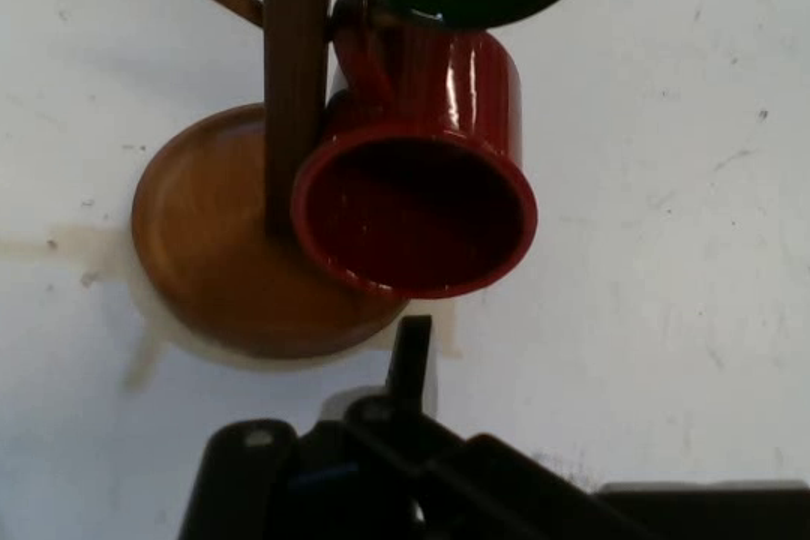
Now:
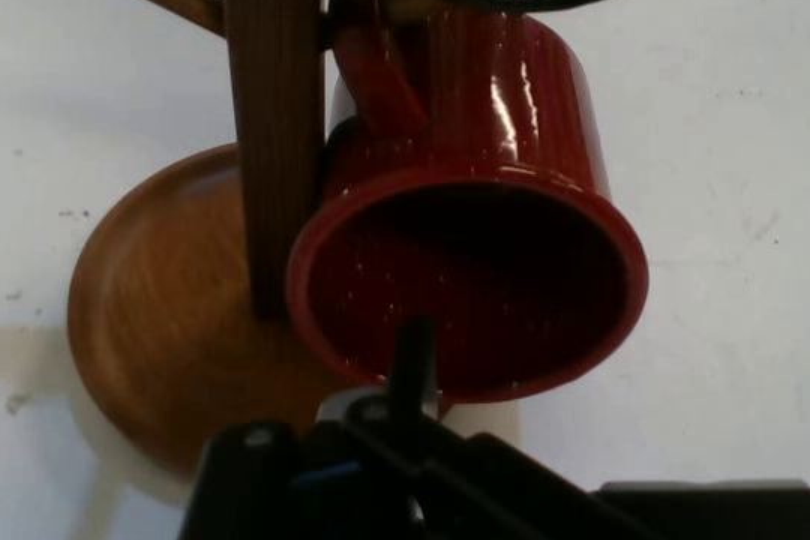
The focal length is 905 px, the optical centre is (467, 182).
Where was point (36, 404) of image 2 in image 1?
[102, 281]
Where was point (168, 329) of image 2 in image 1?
[203, 234]
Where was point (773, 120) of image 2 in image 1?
[686, 118]
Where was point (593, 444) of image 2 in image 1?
[507, 343]
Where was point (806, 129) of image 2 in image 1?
[711, 127]
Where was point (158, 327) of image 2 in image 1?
[195, 233]
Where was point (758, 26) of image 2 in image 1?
[688, 41]
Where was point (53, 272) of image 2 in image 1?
[117, 189]
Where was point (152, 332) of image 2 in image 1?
[191, 235]
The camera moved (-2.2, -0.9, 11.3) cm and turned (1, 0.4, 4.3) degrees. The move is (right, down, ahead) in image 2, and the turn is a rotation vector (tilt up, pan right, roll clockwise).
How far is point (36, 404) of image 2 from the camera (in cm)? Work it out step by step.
Same point in image 1: (102, 281)
Lens distortion: small
Corrected for the turn = (102, 281) rotated by (-1, -0.4, -4.3) degrees = (103, 325)
Disparity in y = 325 - 404 = -79 px
Pixels from centre = 325 - 182 = 143 px
Depth = (focal length * move down - pixels from centre * move ahead) / disparity = (905 * (-0.9) - 143 * 11.3) / (-79) = (-814.5 - 1615.9) / (-79) = -2430.4 / (-79) = 30.8 cm
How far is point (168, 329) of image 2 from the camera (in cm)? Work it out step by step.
Same point in image 1: (203, 234)
Lens distortion: small
Corrected for the turn = (203, 234) rotated by (-1, -0.4, -4.3) degrees = (201, 270)
Disparity in y = 270 - 329 = -59 px
Pixels from centre = 270 - 182 = 88 px
Depth = (focal length * move down - pixels from centre * move ahead) / disparity = (905 * (-0.9) - 88 * 11.3) / (-59) = (-814.5 - 994.4) / (-59) = -1808.9 / (-59) = 30.7 cm
